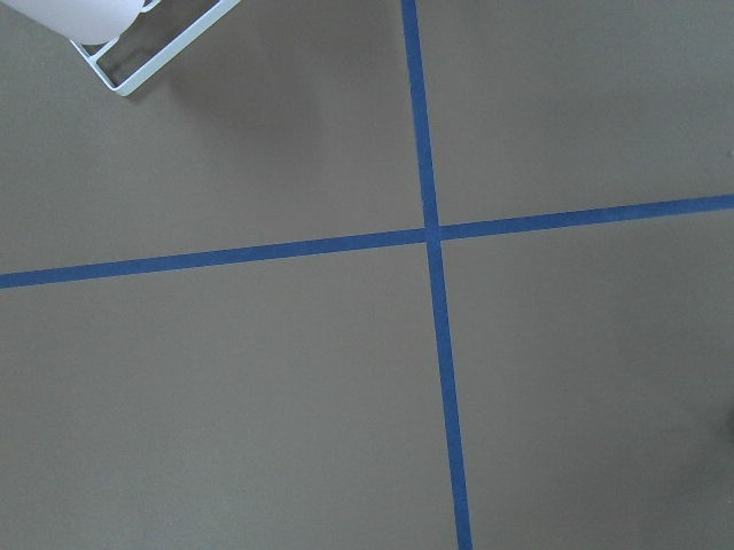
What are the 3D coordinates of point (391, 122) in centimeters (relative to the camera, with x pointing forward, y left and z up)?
(36.7, -1.7, 10.7)

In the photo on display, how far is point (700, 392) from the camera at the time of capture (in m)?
0.366

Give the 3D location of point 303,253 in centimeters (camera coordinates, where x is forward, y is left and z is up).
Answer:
(37.3, 4.5, 1.7)

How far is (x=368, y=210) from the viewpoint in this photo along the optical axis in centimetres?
37.0

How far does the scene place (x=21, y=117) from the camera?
1.236ft

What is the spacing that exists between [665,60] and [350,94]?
0.701 ft

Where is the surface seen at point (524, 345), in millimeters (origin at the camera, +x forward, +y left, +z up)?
(370, -109, -47)

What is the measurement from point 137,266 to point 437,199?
0.712 ft

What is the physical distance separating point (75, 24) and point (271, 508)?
326mm

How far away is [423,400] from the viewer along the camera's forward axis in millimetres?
374

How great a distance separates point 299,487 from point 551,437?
181mm

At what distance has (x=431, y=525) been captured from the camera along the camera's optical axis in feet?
1.240

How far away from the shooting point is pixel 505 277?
0.368 meters

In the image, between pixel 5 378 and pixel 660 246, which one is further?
pixel 5 378

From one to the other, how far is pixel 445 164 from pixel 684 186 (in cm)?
16.2

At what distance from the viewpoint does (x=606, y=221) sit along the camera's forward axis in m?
0.364

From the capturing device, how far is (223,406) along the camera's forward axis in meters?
0.380

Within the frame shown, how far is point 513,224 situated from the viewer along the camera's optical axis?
0.366m

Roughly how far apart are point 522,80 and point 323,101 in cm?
13.6
